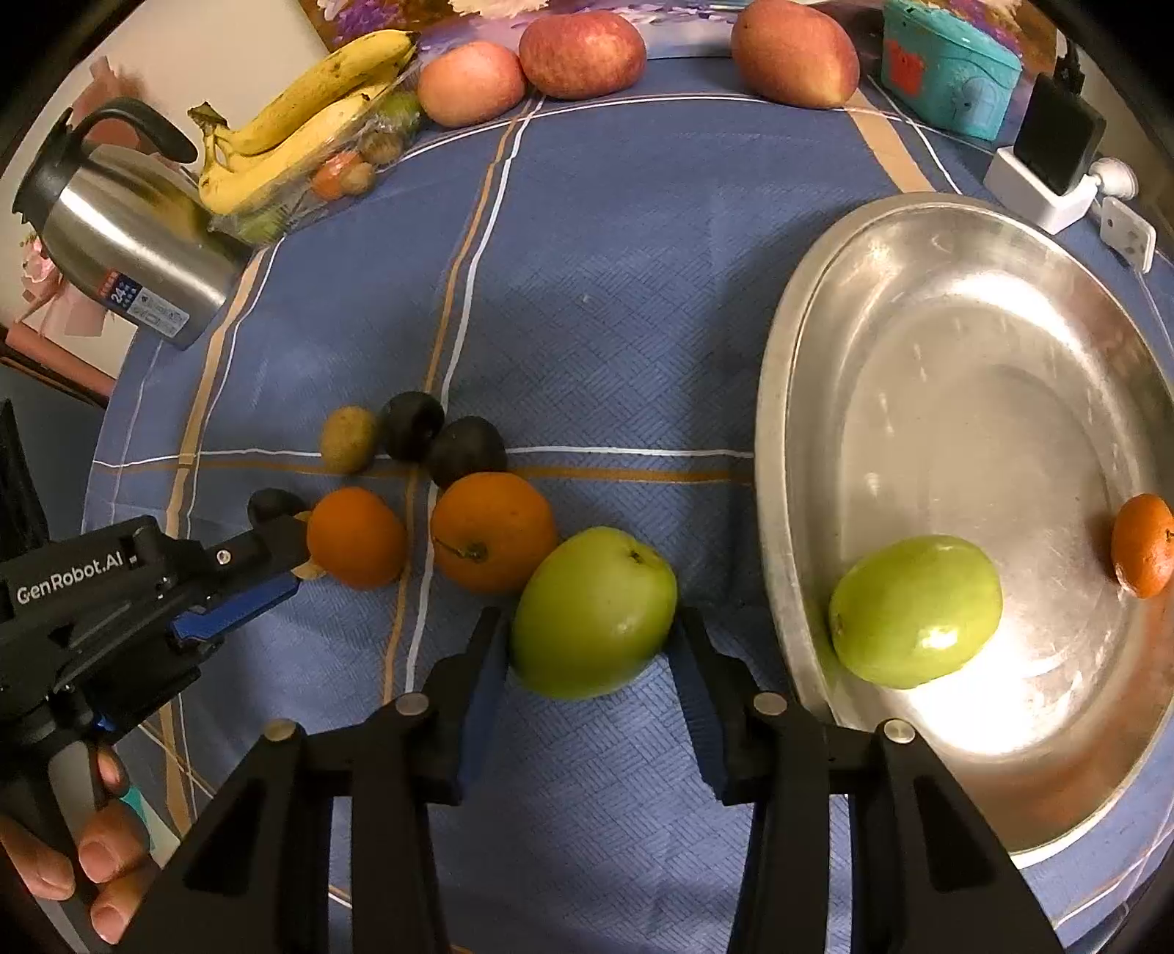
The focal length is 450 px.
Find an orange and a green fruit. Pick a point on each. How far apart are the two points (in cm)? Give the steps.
Orange: at (491, 528), depth ≈ 11.5 cm
Green fruit: at (915, 610), depth ≈ 7.9 cm
Difference in the image plane ≈ 10.0 cm
Depth difference = 11.5 − 7.9 = 3.6 cm
Distance = √(difference in the image plane² + depth difference²) = √(10.0² + 3.6²) = 10.6 cm
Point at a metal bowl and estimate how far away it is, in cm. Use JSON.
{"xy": [952, 376], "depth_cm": 11.4}
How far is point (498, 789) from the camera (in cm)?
12.4
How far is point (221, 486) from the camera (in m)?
0.194
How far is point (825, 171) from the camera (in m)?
0.140
